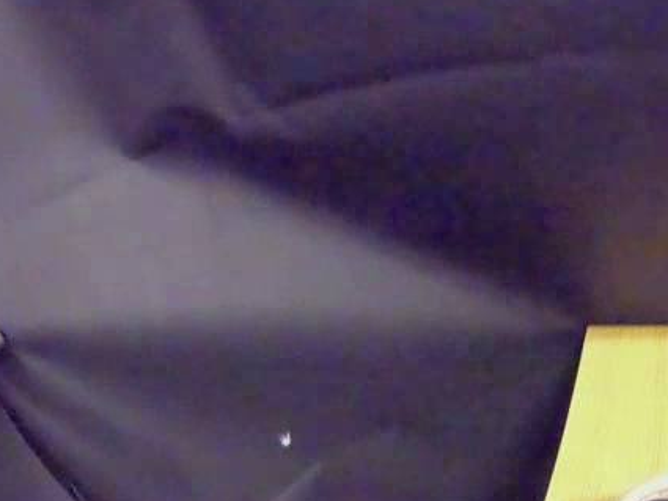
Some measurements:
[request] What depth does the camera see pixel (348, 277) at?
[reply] 0.358 m
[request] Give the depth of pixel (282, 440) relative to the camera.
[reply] 0.383 m
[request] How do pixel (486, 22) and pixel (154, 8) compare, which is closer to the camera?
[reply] pixel (486, 22)
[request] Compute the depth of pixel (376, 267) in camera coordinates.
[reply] 0.357 m
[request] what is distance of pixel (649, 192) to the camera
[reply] 0.259 m
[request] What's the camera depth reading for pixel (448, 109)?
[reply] 0.269 m
